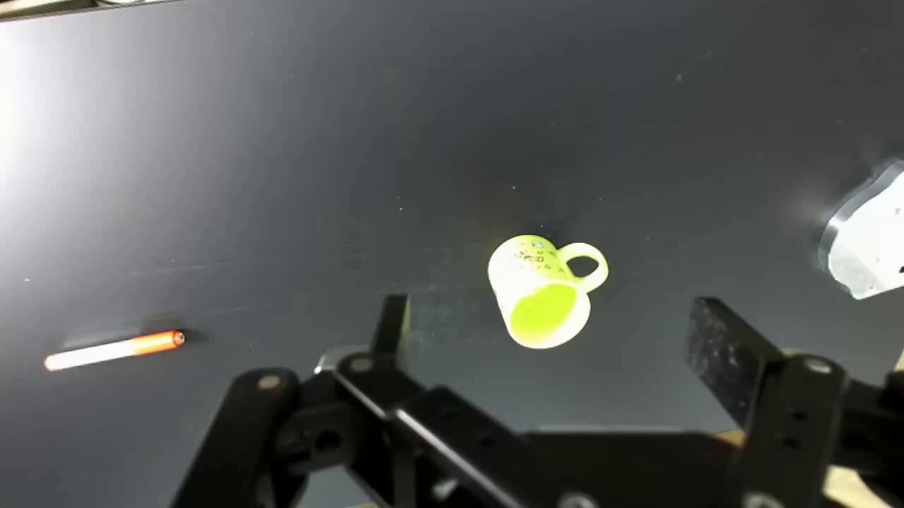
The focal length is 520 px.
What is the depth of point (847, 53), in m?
0.53
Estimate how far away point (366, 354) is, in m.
0.12
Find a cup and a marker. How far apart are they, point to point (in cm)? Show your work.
Cup: pixel (527, 272), depth ~ 52.0 cm
Marker: pixel (113, 351), depth ~ 55.7 cm
Offset across the image ~ 44.8 cm
Depth offset = 55.7 - 52.0 = 3.7 cm
Total distance = sqrt(offset across the image**2 + depth offset**2) = sqrt(44.8**2 + 3.7**2) = 45.0 cm
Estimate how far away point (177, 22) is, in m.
0.42
